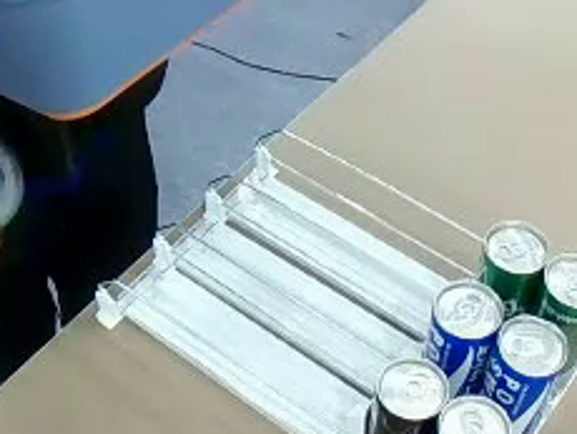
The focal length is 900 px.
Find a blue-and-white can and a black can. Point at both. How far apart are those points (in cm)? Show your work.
Blue-and-white can: pixel (533, 344), depth ≈ 61.2 cm
Black can: pixel (415, 392), depth ≈ 62.0 cm
Offset across the image ≈ 9.1 cm
Depth offset = 62.0 - 61.2 = 0.8 cm
Distance = sqrt(offset across the image^2 + depth offset^2) = sqrt(9.1^2 + 0.8^2) = 9.1 cm
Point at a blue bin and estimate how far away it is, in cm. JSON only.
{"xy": [58, 53], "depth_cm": 51.6}
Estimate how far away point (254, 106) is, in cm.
225.5
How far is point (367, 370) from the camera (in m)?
0.766
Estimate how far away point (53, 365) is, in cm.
80.1
